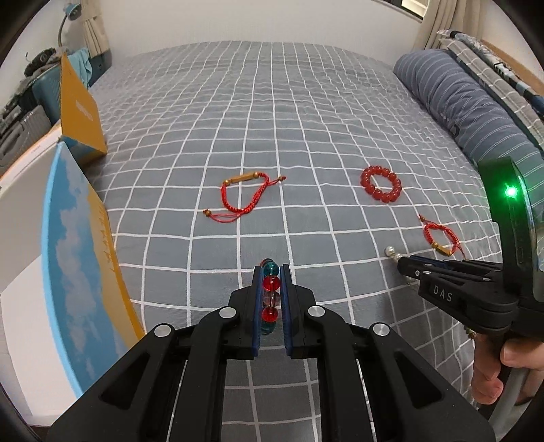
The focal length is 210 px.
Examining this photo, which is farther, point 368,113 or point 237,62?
point 237,62

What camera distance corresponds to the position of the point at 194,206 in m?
0.23

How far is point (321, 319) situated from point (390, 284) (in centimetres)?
16.0

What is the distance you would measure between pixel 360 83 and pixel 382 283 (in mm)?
734

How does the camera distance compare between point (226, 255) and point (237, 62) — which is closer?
point (226, 255)

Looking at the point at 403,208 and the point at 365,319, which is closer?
the point at 365,319

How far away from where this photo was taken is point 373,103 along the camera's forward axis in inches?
19.05

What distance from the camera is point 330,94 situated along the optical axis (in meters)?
0.48

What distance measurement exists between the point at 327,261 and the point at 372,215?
0.303ft

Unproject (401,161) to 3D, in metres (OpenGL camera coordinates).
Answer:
(0.243, 0.116, -0.323)

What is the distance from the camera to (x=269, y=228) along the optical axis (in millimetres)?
215

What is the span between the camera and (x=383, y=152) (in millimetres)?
331

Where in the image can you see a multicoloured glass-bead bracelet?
(271,295)

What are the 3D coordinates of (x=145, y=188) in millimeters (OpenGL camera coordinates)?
(-163, 46, -236)

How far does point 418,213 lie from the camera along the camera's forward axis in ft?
0.81

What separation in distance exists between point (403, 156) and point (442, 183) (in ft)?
0.32

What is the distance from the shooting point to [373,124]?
1.320 ft

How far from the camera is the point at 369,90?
1.811 feet

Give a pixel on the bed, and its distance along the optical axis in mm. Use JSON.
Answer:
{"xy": [306, 119], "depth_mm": 372}
